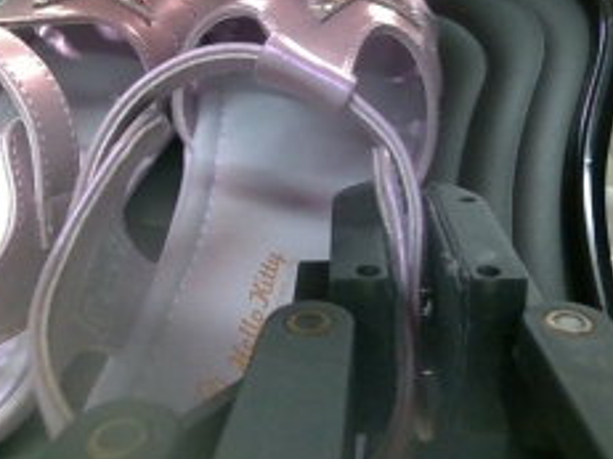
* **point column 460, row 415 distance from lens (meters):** 0.080
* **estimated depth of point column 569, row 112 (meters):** 0.196
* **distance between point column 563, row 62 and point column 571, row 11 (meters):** 0.028
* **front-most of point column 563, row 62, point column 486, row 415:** point column 486, row 415
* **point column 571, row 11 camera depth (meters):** 0.220
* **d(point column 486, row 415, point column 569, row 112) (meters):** 0.151
